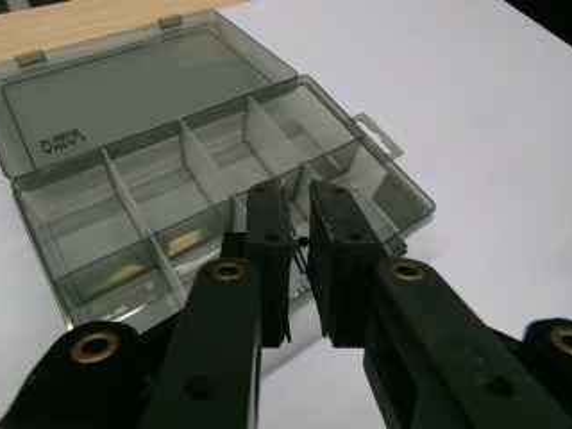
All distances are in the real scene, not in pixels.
Could you work out the distance between the spot at (540, 84) and the spot at (488, 235)?
Answer: approx. 20.2 cm
From where this photo was taken, how far away is the spot at (458, 179)?
Answer: approx. 29.6 cm
Could you estimate how far the spot at (249, 156) is from the camera?
Answer: approx. 27.4 cm
